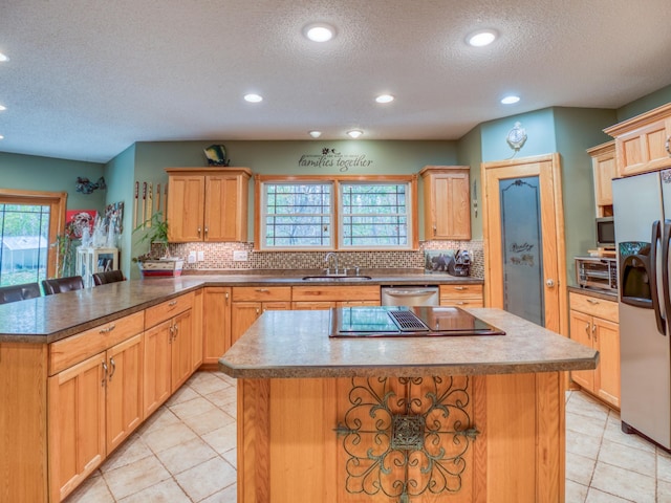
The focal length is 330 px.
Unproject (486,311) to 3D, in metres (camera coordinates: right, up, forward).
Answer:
(0.88, -0.35, 1.94)

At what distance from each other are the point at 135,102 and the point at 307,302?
2496 mm

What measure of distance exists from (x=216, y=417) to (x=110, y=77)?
2.80 m

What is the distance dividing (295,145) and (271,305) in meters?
2.06

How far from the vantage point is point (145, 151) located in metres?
4.20

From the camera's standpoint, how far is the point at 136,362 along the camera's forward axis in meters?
2.25

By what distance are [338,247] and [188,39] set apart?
8.61 feet

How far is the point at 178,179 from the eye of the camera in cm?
390

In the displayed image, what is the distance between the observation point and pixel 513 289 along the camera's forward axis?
3396mm

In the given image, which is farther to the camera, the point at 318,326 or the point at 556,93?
the point at 556,93

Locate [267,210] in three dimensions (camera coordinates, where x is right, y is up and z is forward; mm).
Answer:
(-866, 531, 4273)

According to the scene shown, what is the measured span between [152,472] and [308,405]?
138 centimetres

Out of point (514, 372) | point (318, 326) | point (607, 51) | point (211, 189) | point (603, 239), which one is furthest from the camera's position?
point (211, 189)

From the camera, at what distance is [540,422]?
129cm

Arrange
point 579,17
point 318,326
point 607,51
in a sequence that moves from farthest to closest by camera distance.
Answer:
point 607,51
point 579,17
point 318,326

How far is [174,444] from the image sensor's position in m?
2.24

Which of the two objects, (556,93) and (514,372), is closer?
(514,372)

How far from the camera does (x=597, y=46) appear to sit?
7.41ft

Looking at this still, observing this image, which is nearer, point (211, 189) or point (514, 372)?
point (514, 372)

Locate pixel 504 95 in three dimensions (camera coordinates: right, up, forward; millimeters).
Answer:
(1516, 1394, 2986)

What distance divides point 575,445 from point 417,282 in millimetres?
1741

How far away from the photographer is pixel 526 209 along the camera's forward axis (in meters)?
3.33

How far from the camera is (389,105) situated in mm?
3189
